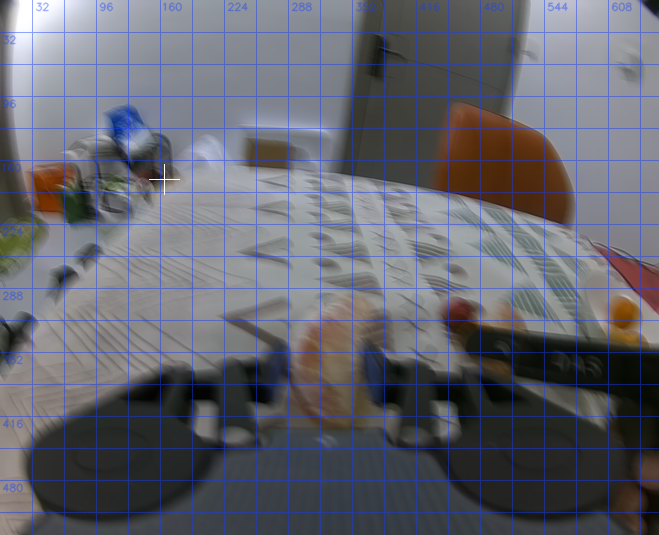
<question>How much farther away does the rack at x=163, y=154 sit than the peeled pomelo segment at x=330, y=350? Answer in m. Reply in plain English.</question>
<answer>Around 1.368 metres, I think.</answer>
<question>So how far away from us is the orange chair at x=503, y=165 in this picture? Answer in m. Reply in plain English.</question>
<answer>The orange chair at x=503, y=165 sits about 0.676 metres away.</answer>
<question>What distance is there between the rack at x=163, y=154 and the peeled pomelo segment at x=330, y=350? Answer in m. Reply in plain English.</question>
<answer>Just about 1.820 metres.</answer>
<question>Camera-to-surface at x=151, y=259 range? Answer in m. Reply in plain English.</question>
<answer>It's about 0.239 metres away.</answer>
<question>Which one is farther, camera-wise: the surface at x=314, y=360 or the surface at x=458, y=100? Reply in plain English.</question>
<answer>I think the surface at x=458, y=100.</answer>
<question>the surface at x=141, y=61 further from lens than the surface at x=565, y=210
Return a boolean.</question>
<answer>True</answer>
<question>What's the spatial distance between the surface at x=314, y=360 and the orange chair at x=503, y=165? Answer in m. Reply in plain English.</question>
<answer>They're about 0.792 metres apart.</answer>
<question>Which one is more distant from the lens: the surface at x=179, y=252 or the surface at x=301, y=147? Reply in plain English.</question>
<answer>The farther one is the surface at x=301, y=147.</answer>
